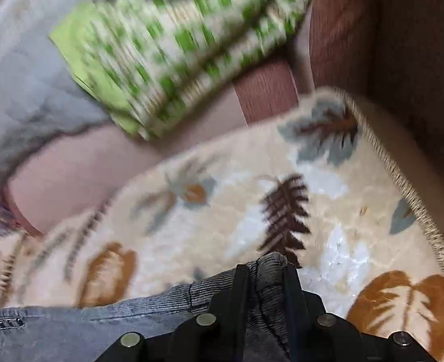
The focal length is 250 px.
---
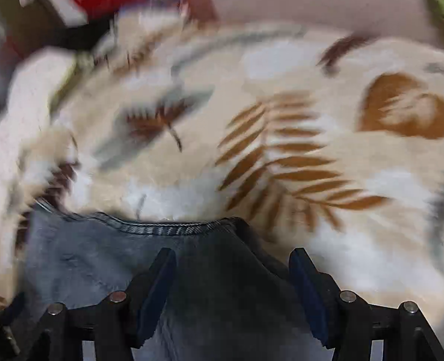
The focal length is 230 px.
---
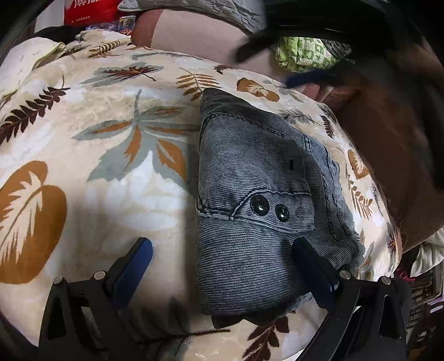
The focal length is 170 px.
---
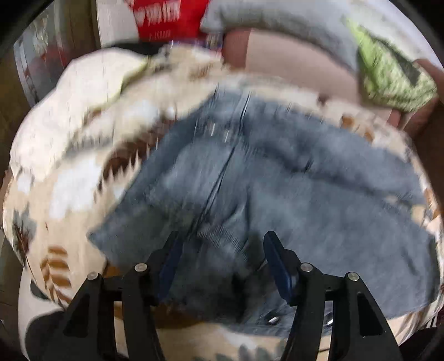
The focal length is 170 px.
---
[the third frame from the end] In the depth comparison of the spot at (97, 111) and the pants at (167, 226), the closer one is the pants at (167, 226).
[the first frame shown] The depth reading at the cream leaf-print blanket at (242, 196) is 32.1 cm.
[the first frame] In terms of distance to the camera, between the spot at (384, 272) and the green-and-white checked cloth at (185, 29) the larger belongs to the green-and-white checked cloth at (185, 29).
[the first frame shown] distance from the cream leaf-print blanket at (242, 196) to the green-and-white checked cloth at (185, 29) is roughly 25.6 cm
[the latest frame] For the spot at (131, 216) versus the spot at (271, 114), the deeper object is the spot at (271, 114).
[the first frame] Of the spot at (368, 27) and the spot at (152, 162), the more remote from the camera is the spot at (152, 162).
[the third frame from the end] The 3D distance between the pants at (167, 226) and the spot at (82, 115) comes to 26.5 cm.
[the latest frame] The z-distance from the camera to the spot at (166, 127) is 23.0 cm.
